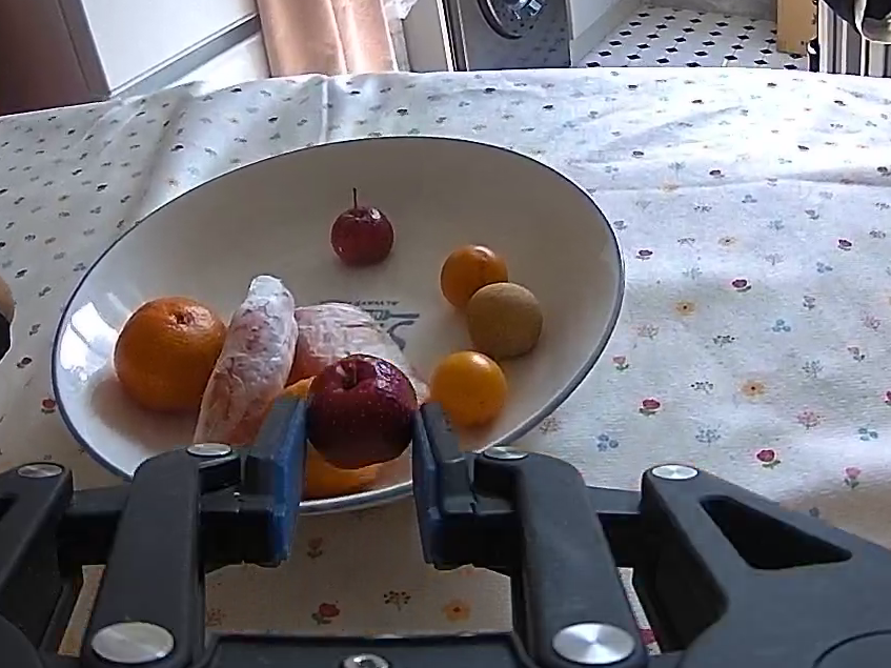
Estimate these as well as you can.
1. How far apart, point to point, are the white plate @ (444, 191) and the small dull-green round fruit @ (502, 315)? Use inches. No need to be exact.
Around 4 in, point to point.
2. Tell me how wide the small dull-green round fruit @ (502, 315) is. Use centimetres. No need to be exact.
About 3 cm, judging by the image.
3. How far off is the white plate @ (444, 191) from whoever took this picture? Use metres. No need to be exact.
Roughly 0.34 m.
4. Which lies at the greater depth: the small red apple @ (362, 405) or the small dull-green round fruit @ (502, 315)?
Looks like the small dull-green round fruit.
